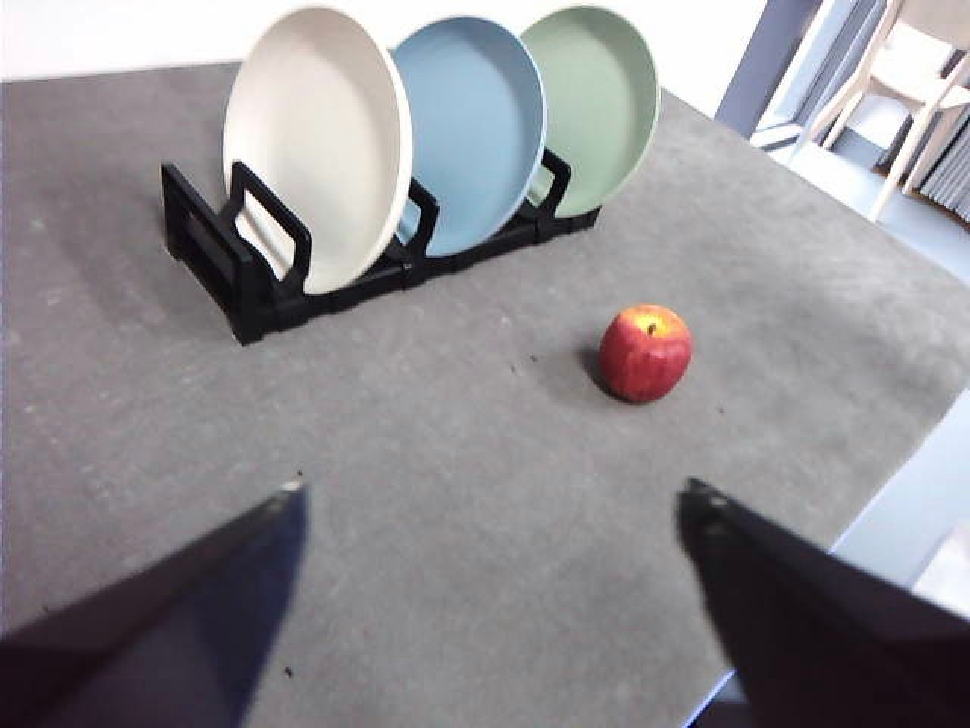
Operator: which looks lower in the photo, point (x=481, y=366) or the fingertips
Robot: the fingertips
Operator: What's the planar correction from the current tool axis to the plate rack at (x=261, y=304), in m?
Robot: left: 0.172 m; down: 0.064 m
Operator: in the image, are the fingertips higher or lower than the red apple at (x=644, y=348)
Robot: lower
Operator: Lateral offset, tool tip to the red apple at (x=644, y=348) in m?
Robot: right: 0.113 m
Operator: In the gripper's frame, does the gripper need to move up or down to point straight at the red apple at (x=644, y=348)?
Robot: down
